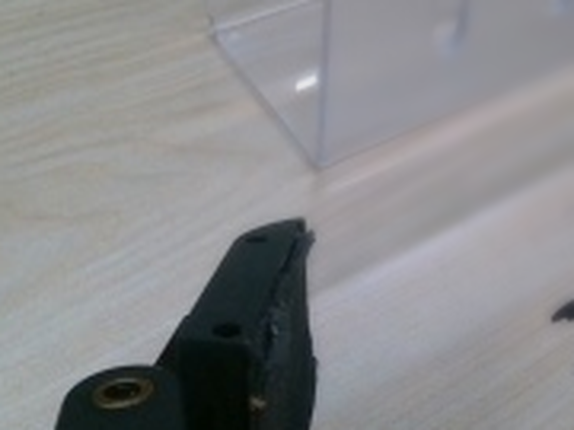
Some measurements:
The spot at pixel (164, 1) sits 23.5cm from the camera.
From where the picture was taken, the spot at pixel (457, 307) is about 16.4cm away.
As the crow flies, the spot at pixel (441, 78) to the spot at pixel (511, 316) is 6.8cm.
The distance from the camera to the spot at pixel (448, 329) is 16.1cm.
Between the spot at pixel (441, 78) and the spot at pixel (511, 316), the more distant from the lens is the spot at pixel (441, 78).
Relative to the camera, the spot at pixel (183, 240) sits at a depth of 17.7cm.
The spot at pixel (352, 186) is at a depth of 18.8cm.
